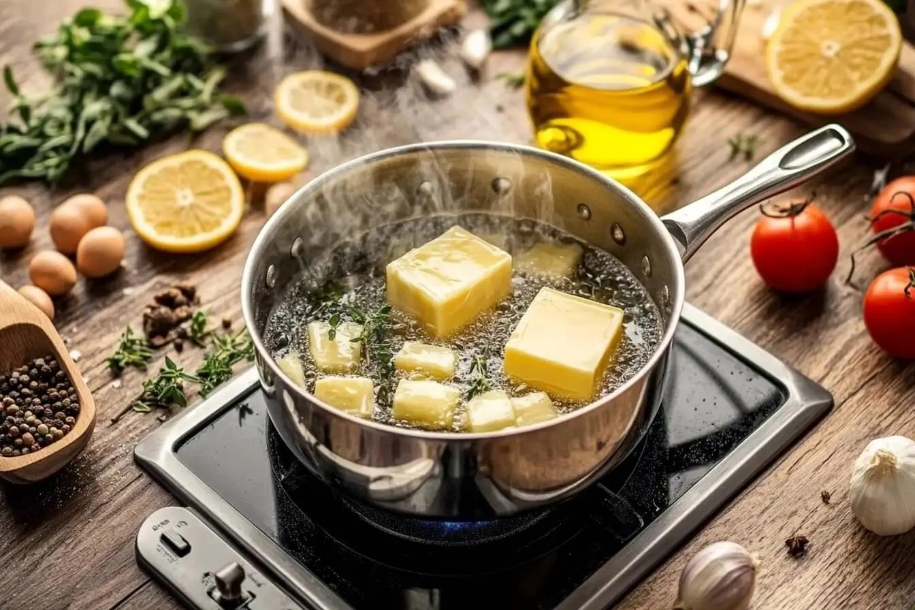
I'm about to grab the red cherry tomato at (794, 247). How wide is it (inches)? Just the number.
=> 1.7
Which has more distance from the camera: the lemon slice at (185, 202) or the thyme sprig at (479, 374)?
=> lemon slice
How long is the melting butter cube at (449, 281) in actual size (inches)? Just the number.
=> 2.3
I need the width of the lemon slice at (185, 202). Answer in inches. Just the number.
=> 2.4
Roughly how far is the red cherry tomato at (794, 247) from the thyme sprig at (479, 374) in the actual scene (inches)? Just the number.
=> 7.5
